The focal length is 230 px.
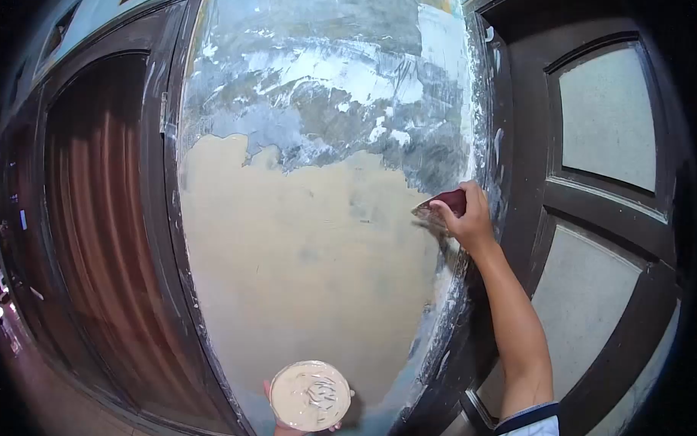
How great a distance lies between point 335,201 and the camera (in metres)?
0.416

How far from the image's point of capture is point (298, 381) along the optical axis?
1.228 ft

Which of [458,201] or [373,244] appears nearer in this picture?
[458,201]

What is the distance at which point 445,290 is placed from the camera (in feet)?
1.690

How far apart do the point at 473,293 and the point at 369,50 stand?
0.560 metres

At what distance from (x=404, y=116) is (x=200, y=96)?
377 mm

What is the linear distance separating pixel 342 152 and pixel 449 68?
0.977ft

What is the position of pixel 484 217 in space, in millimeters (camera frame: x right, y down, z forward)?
(233, -1, 353)

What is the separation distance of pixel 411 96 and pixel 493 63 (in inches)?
8.46

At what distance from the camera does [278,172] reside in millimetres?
383

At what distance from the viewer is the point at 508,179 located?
41.3 centimetres

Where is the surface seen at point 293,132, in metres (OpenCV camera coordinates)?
(-0.092, -0.145, 0.369)

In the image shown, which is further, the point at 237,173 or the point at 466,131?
the point at 466,131

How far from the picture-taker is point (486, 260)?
34.8cm

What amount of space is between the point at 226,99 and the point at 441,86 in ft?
1.335

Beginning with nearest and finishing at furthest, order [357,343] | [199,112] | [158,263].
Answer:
[199,112] → [158,263] → [357,343]

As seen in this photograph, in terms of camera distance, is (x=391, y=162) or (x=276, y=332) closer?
(x=391, y=162)

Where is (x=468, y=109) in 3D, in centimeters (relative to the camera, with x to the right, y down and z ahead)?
(25.8, -22.8, 41.0)

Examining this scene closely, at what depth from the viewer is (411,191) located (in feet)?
1.423

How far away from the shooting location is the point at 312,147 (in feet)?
1.249

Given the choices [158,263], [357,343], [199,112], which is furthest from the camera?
[357,343]

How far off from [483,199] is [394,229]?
18.1 cm

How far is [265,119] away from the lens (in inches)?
13.86
